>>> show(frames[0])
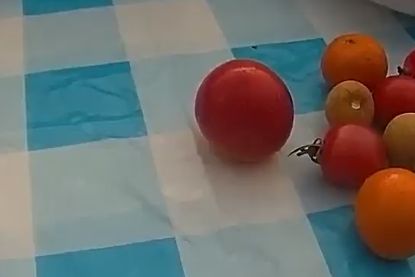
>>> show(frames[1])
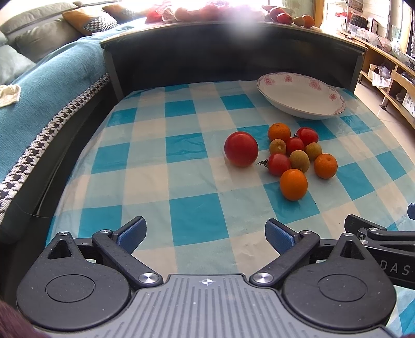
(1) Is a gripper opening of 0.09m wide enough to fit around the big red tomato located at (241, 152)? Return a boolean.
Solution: true
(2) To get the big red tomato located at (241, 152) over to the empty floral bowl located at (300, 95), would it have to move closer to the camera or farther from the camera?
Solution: farther
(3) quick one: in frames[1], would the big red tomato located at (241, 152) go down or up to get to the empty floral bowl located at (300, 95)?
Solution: up
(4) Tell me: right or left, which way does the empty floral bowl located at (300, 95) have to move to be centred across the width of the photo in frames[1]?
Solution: left
